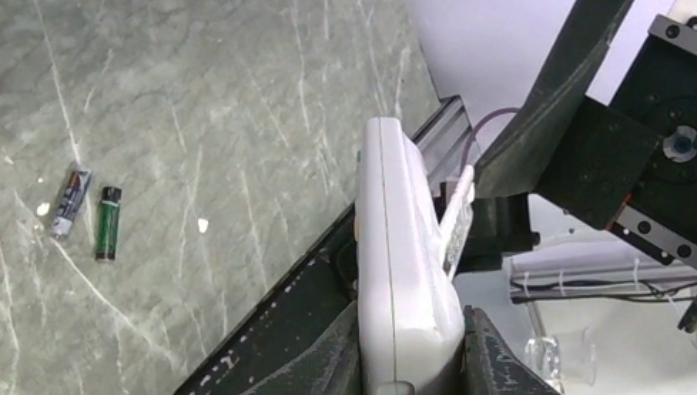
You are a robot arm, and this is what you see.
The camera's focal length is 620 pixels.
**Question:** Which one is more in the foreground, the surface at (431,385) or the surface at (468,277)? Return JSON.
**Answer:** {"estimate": "surface at (431,385)"}

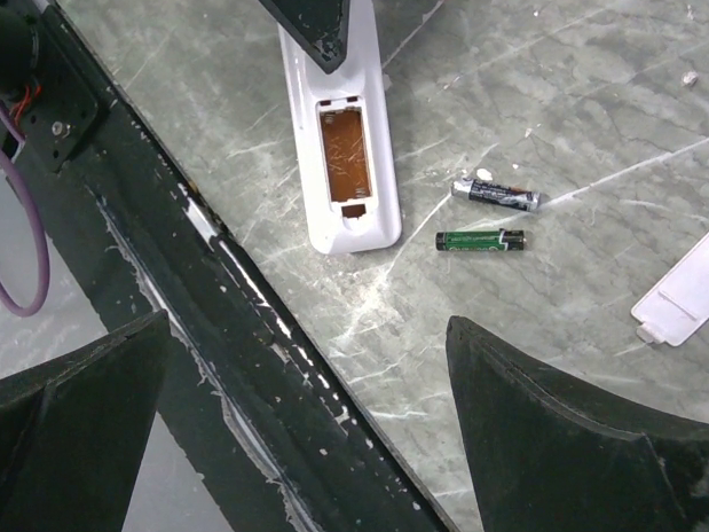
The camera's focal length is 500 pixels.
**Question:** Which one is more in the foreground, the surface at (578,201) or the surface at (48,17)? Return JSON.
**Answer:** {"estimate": "surface at (578,201)"}

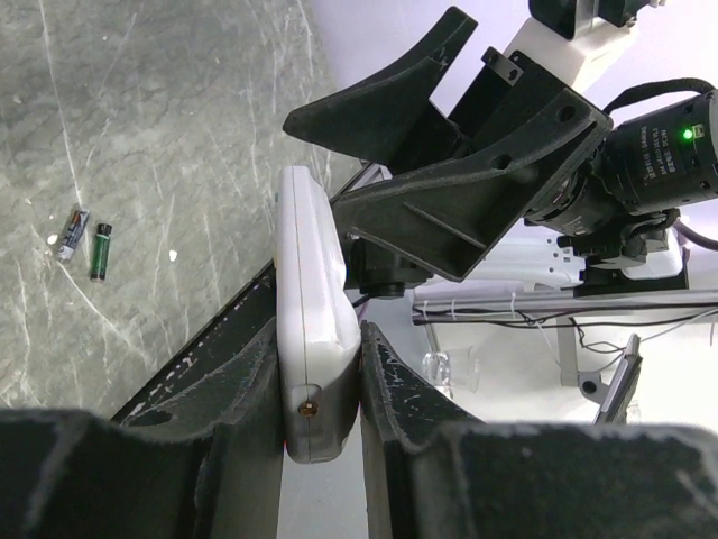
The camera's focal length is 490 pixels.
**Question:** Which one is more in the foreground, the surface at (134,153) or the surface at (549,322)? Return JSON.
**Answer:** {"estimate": "surface at (134,153)"}

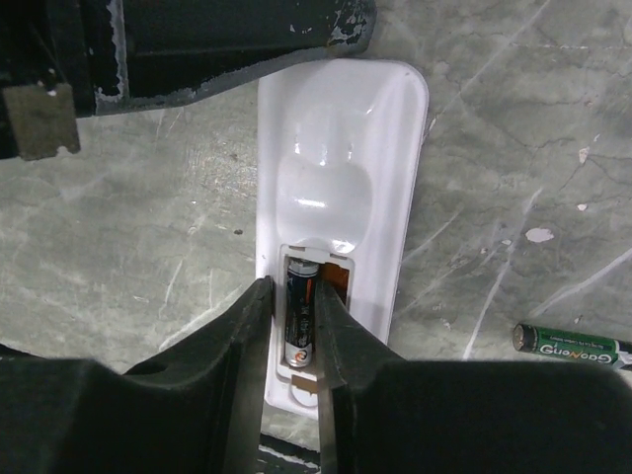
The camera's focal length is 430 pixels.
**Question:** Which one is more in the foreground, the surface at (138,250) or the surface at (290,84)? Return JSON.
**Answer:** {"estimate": "surface at (290,84)"}

